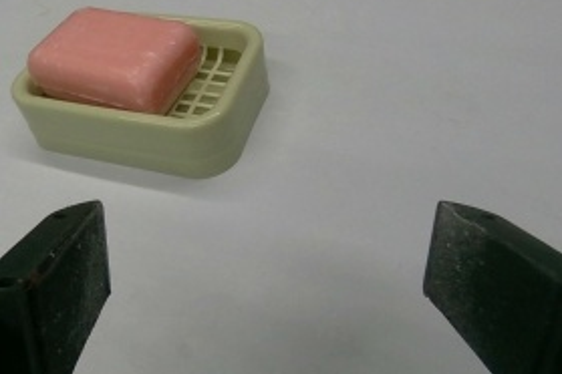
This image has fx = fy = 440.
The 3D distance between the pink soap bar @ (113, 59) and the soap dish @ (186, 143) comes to 5.5 cm.
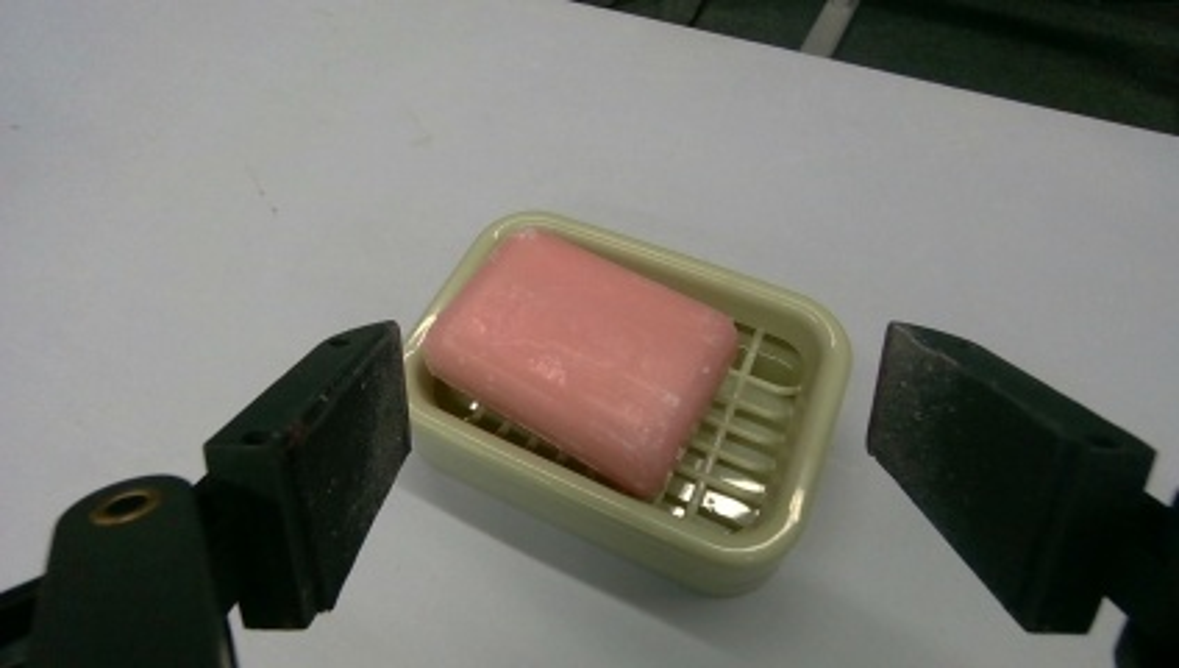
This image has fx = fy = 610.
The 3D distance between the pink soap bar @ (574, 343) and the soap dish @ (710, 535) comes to 5.9 cm.
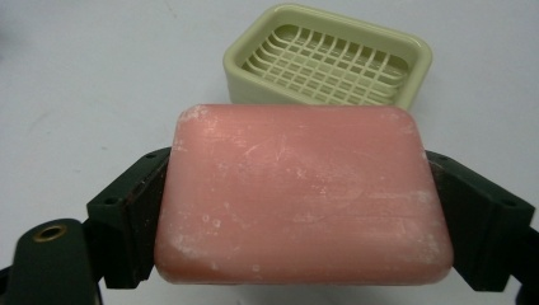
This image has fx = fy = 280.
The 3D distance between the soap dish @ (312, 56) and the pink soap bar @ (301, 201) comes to 15.8 cm.
